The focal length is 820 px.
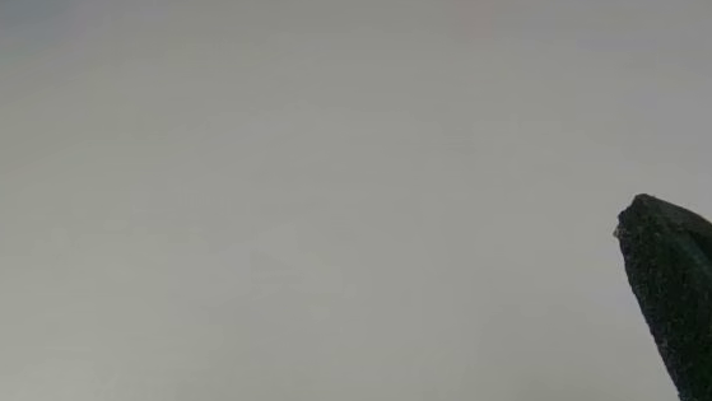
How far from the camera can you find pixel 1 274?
308 mm

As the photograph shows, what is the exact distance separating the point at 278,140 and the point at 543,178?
0.12 m

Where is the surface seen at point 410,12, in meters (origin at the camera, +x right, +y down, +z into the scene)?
(0.029, -0.106, 0.480)

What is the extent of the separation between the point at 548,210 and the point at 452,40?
0.471 feet

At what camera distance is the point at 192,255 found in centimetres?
32.0

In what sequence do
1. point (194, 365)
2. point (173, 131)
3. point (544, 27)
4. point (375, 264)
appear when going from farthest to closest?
point (544, 27) > point (173, 131) > point (375, 264) > point (194, 365)

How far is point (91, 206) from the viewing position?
0.34 meters

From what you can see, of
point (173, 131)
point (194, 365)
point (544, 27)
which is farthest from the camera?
point (544, 27)

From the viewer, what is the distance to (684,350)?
0.11 meters

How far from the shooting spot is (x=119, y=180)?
357 millimetres

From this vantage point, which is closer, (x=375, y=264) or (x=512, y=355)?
(x=512, y=355)

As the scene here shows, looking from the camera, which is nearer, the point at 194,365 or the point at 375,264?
the point at 194,365

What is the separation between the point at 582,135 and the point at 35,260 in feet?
0.81

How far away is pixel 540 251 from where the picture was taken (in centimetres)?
32.7

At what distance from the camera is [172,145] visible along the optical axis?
0.38 metres

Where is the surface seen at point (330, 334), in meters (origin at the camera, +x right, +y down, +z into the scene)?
(-0.010, 0.047, 0.291)

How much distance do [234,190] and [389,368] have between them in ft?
0.38

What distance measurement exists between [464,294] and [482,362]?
31 mm

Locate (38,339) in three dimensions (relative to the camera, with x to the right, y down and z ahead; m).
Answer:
(-0.115, 0.050, 0.283)

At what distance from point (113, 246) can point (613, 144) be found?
22.3cm

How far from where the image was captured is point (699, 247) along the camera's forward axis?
0.11 meters

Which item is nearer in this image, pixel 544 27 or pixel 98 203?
pixel 98 203

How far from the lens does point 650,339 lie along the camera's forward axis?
11.56 inches
